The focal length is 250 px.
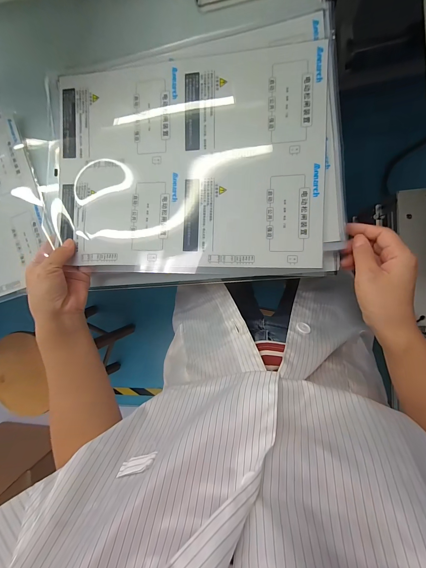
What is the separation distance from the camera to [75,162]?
35.6 cm

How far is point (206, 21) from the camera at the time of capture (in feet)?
1.138

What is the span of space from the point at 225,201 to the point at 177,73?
18.0cm

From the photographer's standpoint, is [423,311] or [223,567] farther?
[423,311]

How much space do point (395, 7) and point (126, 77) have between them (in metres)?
0.730

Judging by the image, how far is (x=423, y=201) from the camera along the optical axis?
559mm

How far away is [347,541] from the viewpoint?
0.147 metres

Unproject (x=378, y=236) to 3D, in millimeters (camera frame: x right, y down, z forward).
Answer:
(199, -57, 294)

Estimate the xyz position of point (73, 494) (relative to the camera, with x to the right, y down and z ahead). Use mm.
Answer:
(-103, 156, 188)

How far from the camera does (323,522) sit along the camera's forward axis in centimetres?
15.5

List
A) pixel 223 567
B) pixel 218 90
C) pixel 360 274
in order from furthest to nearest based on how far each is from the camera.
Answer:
pixel 218 90
pixel 360 274
pixel 223 567

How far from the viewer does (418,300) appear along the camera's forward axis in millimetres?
588

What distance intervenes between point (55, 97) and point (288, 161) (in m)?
0.353

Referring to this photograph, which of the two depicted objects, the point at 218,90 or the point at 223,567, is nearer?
the point at 223,567

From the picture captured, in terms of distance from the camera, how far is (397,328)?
257mm

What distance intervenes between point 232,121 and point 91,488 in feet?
1.323

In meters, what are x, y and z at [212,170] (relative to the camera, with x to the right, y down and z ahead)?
(0.000, -0.150, 0.326)

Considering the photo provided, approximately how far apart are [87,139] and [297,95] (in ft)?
0.959

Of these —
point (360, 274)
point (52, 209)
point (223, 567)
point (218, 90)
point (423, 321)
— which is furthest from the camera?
point (423, 321)

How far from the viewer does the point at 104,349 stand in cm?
115.1

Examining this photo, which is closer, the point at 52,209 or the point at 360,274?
the point at 360,274

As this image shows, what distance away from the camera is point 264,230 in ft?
1.037

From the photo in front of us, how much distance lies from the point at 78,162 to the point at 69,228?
0.309 feet
